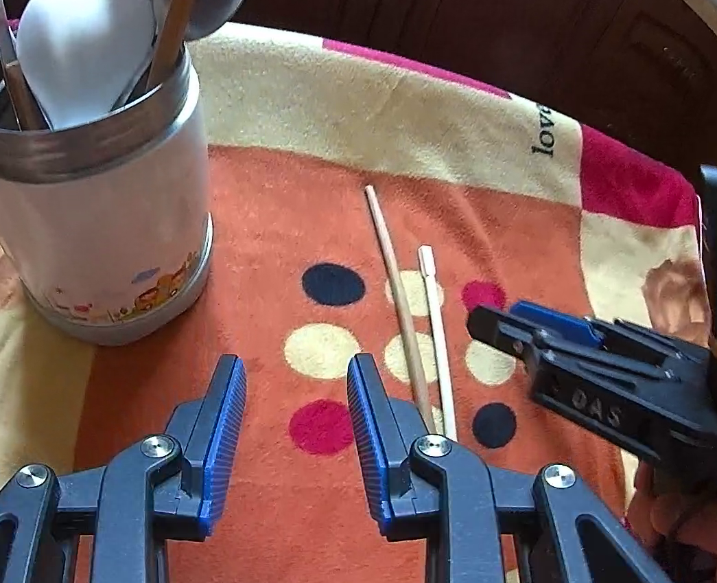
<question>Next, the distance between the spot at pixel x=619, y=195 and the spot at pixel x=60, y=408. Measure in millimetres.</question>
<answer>approx. 470 millimetres</answer>
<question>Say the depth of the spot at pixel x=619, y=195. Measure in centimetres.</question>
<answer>approx. 35.6 centimetres</answer>
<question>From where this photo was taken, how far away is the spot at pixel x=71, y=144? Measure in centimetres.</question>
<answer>approx. 9.0 centimetres</answer>
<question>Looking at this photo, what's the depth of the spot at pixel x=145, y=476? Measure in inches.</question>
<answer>approx. 2.7 inches</answer>
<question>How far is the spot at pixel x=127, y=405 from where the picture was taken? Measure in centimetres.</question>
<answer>approx. 17.2 centimetres</answer>
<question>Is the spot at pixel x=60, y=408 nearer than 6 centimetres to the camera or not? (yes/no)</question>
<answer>no</answer>
